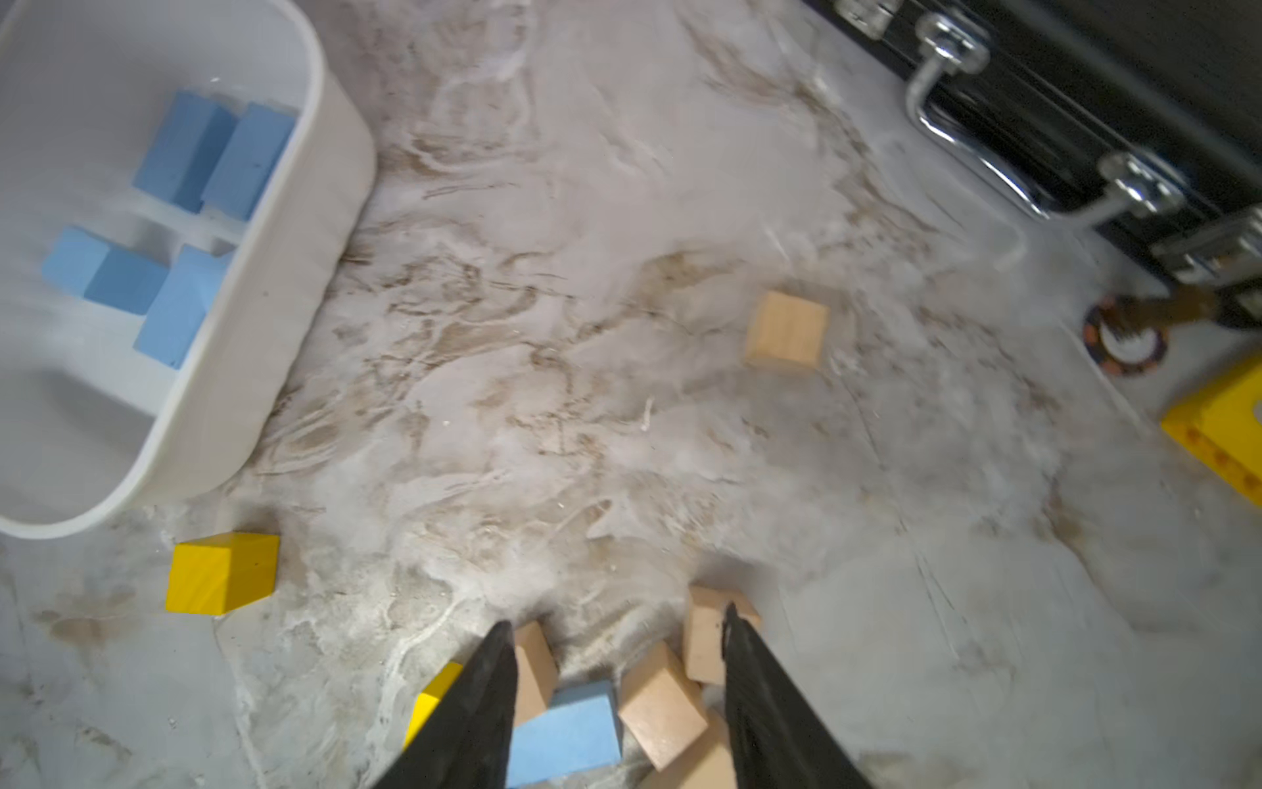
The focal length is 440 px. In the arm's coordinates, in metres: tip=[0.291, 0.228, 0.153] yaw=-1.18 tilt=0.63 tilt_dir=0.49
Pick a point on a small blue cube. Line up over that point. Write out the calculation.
Small blue cube: pixel (256, 146)
Spot straight below the gripper: (643, 541)
Error right in the picture ≈ -0.218 m
Error up in the picture ≈ 0.201 m
Picture right, in the arm's axes = (cos(yaw), sin(yaw)) = (cos(-1.18), sin(-1.18)) = (0.381, -0.925)
Picture up, in the arm's axes = (-sin(yaw), cos(yaw)) = (0.925, 0.381)
Move = error right × picture right + error up × picture up = -0.218 × (0.381, -0.925) + 0.201 × (0.925, 0.381) = (0.103, 0.278) m
New position = tip + move = (0.291, 0.228) + (0.103, 0.278) = (0.394, 0.506) m
Distance to move = √(0.103² + 0.278²) = 0.296 m
Already lined up (within 0.02 m)? 0.296 ≥ 0.02, so no
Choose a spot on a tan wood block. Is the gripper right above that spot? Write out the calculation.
Tan wood block: pixel (659, 711)
Spot straight below the gripper: (643, 541)
Error right in the picture ≈ 0.008 m
Error up in the picture ≈ -0.063 m
Picture right, in the arm's axes = (cos(yaw), sin(yaw)) = (cos(-1.18), sin(-1.18)) = (0.381, -0.925)
Picture up, in the arm's axes = (-sin(yaw), cos(yaw)) = (0.925, 0.381)
Move = error right × picture right + error up × picture up = 0.008 × (0.381, -0.925) + (-0.063) × (0.925, 0.381) = (-0.055, -0.031) m
New position = tip + move = (0.291, 0.228) + (-0.055, -0.031) = (0.236, 0.197) m
Distance to move = √((-0.055)² + (-0.031)²) = 0.063 m
Lined up (within 0.02 m)? 0.063 ≥ 0.02, so no
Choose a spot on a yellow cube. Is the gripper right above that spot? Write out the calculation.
Yellow cube: pixel (225, 565)
Spot straight below the gripper: (643, 541)
Error right in the picture ≈ -0.199 m
Error up in the picture ≈ -0.010 m
Picture right, in the arm's axes = (cos(yaw), sin(yaw)) = (cos(-1.18), sin(-1.18)) = (0.381, -0.925)
Picture up, in the arm's axes = (-sin(yaw), cos(yaw)) = (0.925, 0.381)
Move = error right × picture right + error up × picture up = -0.199 × (0.381, -0.925) + (-0.010) × (0.925, 0.381) = (-0.085, 0.180) m
New position = tip + move = (0.291, 0.228) + (-0.085, 0.180) = (0.206, 0.408) m
Distance to move = √((-0.085)² + 0.180²) = 0.199 m
Lined up (within 0.02 m)? 0.199 ≥ 0.02, so no
